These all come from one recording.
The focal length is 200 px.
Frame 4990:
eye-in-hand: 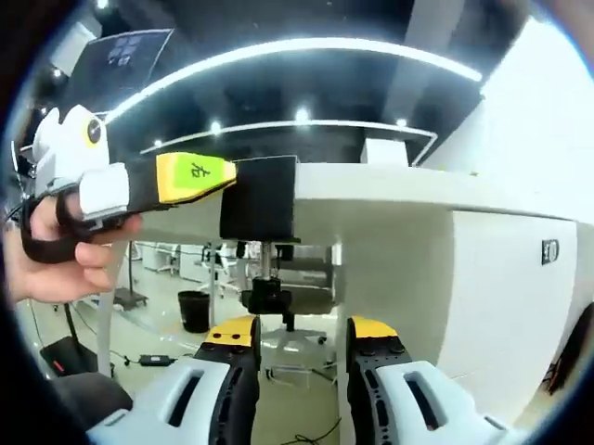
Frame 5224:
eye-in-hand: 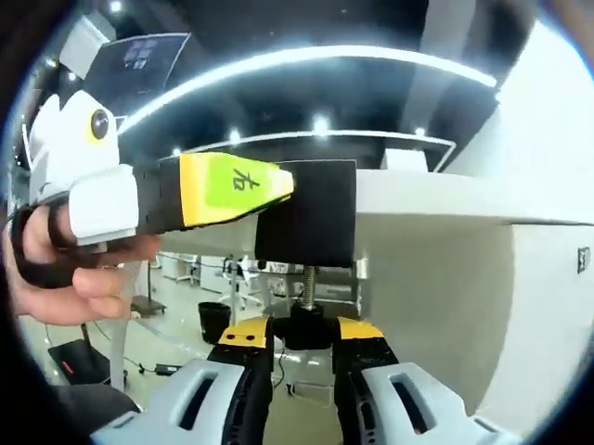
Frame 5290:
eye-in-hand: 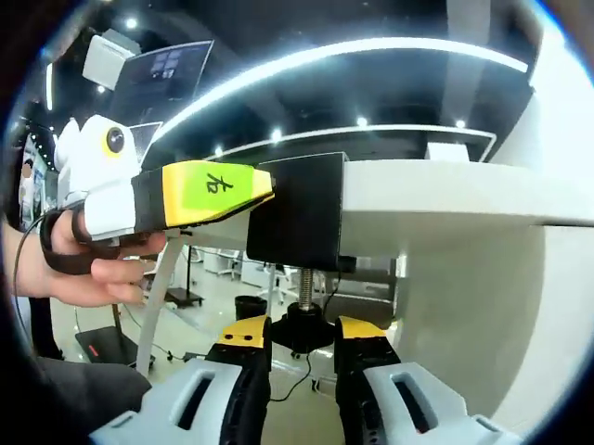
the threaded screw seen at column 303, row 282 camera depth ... 102mm.
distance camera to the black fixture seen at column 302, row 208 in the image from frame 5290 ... 86mm.
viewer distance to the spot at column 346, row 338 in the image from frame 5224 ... 78mm.
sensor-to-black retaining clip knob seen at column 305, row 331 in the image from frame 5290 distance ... 97mm.
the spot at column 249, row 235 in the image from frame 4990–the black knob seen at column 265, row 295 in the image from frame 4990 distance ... 45mm.
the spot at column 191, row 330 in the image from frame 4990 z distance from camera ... 1089mm.
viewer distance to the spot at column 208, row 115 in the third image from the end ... 2811mm.
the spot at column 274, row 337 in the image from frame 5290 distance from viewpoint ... 101mm.
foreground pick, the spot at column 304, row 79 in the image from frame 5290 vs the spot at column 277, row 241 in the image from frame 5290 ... The spot at column 277, row 241 in the image from frame 5290.
